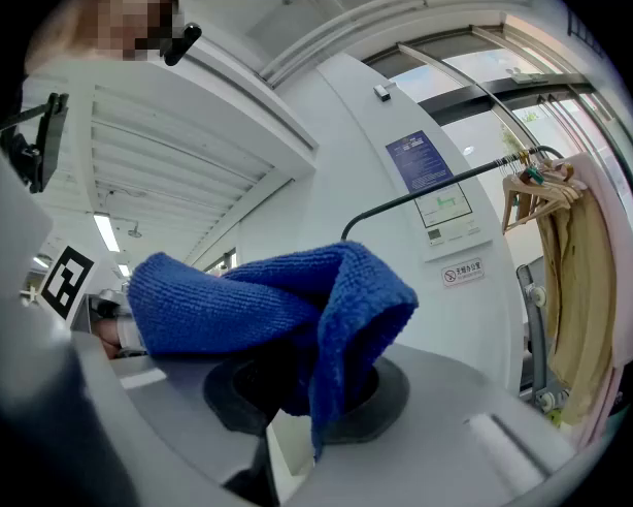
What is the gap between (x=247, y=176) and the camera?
1519 millimetres

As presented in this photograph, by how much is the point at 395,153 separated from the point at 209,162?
5.295ft

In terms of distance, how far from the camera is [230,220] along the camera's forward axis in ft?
6.573

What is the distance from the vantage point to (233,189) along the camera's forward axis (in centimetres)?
165.1

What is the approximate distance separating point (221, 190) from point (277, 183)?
739 mm

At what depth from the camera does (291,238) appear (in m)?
1.422

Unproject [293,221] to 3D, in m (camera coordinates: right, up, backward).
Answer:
(-0.216, 0.299, -1.426)

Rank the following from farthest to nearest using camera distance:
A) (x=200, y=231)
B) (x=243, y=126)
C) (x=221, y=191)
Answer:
(x=200, y=231) → (x=221, y=191) → (x=243, y=126)

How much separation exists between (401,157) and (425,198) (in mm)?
343

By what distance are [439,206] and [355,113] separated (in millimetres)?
1124

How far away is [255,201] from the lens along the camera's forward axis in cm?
170.6

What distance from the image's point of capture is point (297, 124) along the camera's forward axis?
1.095 m

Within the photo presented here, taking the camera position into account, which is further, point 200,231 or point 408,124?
point 200,231

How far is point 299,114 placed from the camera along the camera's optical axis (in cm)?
155.8

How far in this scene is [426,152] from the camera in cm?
78.7

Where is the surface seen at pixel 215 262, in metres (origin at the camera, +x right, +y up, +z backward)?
(-2.115, -0.198, -2.940)

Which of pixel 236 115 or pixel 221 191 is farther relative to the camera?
pixel 221 191

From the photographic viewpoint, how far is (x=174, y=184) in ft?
4.113

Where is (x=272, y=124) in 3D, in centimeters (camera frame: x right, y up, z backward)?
(-32.9, 97.8, -95.7)

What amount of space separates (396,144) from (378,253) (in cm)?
79.5

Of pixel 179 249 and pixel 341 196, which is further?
pixel 179 249

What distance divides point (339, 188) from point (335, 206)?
147mm

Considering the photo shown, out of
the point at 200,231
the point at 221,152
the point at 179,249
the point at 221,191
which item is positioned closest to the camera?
the point at 221,152
